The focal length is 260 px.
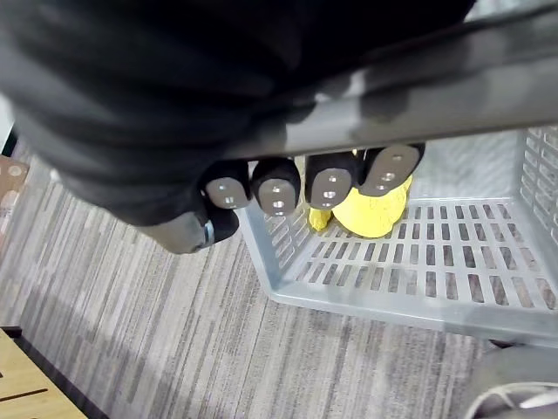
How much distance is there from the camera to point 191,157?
0.07 m

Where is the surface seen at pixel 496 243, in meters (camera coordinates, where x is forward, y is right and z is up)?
(0.254, 0.217, -0.023)

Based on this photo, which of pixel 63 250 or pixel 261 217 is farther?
pixel 63 250

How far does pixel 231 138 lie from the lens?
7.2 centimetres

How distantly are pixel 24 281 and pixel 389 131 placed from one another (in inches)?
61.89

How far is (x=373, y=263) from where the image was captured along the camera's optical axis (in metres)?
0.28

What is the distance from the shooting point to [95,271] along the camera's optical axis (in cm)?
98.6

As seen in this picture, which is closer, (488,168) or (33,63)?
(33,63)

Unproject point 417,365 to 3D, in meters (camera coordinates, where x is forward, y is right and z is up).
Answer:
(0.507, 0.279, -0.280)

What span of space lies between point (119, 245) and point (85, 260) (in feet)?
0.59

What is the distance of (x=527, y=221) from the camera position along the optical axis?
255 millimetres

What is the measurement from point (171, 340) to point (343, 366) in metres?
0.50

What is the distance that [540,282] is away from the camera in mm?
207

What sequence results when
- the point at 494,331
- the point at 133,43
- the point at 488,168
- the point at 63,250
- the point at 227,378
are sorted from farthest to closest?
the point at 63,250
the point at 227,378
the point at 488,168
the point at 494,331
the point at 133,43

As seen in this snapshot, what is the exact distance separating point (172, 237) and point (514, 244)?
0.30 m

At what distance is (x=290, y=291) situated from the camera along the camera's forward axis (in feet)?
0.90

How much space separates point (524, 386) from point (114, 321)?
1.03 meters

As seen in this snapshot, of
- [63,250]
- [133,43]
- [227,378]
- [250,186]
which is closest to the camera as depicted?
[133,43]

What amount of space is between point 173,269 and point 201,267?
11.6 cm

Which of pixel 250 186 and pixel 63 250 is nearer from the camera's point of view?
pixel 250 186

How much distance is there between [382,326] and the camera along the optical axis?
1.803 ft

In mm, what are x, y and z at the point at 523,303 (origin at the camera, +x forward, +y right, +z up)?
(202, 195, -65)

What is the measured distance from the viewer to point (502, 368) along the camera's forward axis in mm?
181
